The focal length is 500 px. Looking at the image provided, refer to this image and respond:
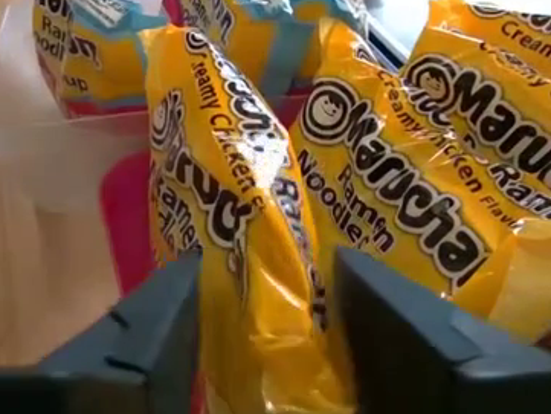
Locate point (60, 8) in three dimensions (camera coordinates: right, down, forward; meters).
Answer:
(-0.101, -0.093, 0.219)

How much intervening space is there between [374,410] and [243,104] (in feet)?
0.253

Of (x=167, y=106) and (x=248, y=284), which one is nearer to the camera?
(x=248, y=284)

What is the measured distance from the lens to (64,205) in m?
0.253

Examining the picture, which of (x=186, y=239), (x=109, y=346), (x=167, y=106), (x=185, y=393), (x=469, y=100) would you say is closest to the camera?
(x=109, y=346)

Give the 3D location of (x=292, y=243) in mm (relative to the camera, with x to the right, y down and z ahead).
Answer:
(3, 7, 98)

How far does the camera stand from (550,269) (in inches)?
4.75

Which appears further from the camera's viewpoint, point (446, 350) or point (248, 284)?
point (248, 284)

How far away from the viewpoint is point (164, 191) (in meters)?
0.135

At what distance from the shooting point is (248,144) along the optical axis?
0.116 metres

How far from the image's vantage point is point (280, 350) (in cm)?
8.9

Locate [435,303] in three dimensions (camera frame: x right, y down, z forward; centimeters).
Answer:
(2.5, 1.5, 8.1)

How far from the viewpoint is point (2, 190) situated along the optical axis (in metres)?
0.264

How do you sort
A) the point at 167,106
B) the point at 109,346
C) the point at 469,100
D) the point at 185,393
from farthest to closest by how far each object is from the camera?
the point at 469,100 → the point at 167,106 → the point at 185,393 → the point at 109,346

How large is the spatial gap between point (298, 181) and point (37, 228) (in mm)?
187

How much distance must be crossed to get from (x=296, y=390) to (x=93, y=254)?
0.178 m

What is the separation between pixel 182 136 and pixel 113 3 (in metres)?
0.084

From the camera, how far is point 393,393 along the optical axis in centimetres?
8.0

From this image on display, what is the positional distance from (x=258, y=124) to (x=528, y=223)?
69mm

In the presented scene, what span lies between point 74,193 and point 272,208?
0.577ft

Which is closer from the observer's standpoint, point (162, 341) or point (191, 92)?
point (162, 341)

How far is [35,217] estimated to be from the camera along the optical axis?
0.827ft

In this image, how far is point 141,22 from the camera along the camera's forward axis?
0.179 metres
